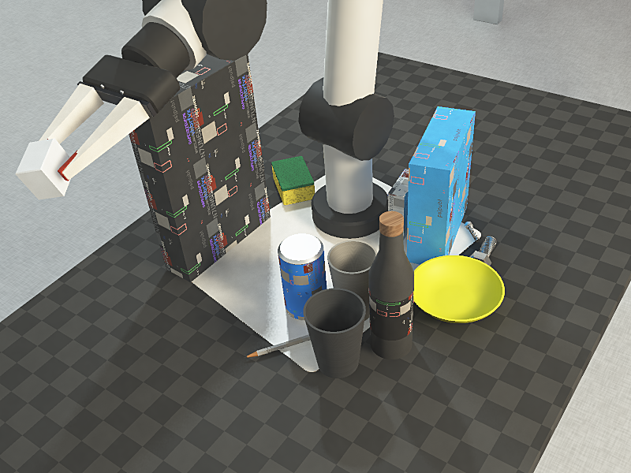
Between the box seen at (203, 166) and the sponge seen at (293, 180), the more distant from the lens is the sponge.
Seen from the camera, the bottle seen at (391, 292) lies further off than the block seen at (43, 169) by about 18.8 cm.
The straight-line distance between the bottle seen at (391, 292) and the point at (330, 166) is 31.4 cm.
